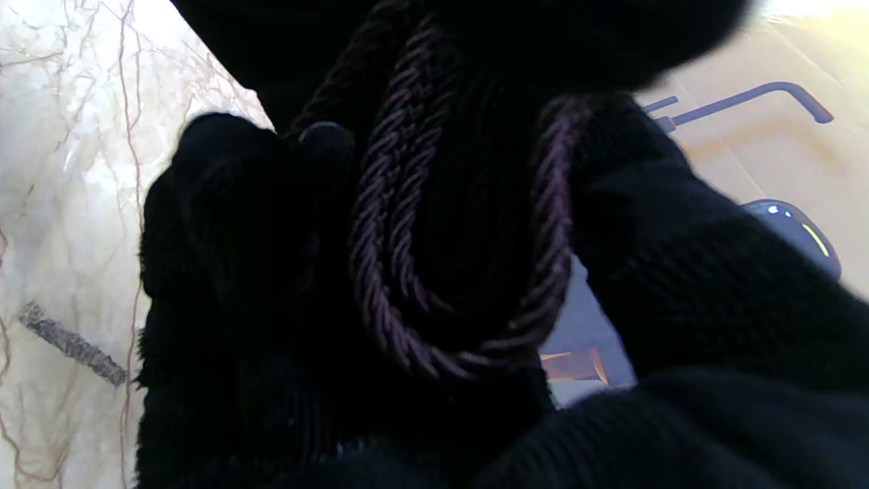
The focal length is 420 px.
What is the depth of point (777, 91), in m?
0.39
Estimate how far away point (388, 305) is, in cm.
7.5
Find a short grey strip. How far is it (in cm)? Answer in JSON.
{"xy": [44, 326], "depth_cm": 16.4}
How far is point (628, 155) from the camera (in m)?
0.07
